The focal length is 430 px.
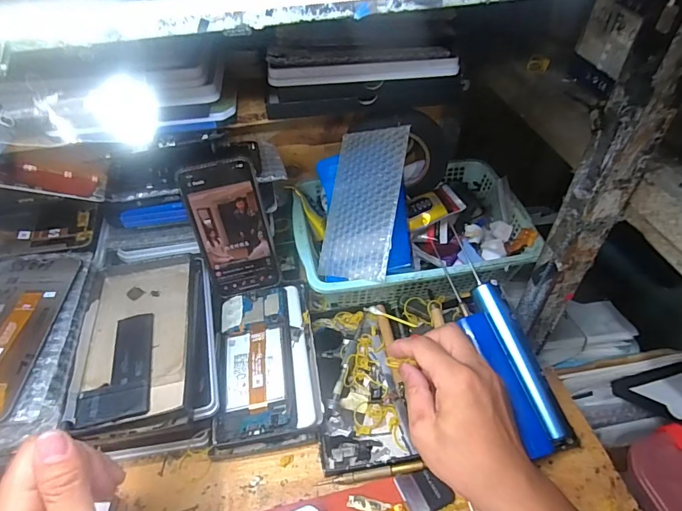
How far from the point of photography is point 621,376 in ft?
1.726

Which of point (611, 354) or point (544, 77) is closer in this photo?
point (544, 77)

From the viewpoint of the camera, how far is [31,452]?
9.83 inches

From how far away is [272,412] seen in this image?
39.3 centimetres

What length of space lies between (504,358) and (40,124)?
473mm

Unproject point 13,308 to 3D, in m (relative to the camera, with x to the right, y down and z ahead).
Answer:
(-0.285, 0.046, 0.378)

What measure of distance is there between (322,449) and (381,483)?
0.059 meters

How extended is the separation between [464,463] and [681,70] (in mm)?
279

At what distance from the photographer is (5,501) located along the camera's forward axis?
23.7cm

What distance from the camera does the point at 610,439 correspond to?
49.3 centimetres

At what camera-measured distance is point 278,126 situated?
0.510m

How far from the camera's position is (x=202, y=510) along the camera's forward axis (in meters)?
0.369

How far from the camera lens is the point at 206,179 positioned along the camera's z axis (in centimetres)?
43.0

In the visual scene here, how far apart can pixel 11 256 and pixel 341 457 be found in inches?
14.52

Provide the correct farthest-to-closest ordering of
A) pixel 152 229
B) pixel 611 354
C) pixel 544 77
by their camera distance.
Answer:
pixel 611 354 → pixel 152 229 → pixel 544 77

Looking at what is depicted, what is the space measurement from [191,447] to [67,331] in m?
0.151

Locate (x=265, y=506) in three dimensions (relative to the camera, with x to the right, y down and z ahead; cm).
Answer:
(-6.5, 21.5, 37.0)

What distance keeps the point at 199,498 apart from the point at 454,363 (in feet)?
0.825

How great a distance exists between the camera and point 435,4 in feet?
0.628

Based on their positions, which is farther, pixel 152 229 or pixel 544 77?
pixel 152 229

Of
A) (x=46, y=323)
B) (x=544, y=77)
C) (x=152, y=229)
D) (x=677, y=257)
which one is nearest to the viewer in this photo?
(x=677, y=257)

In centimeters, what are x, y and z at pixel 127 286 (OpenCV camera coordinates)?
(-21.8, 3.2, 44.2)

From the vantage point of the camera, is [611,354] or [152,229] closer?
[152,229]
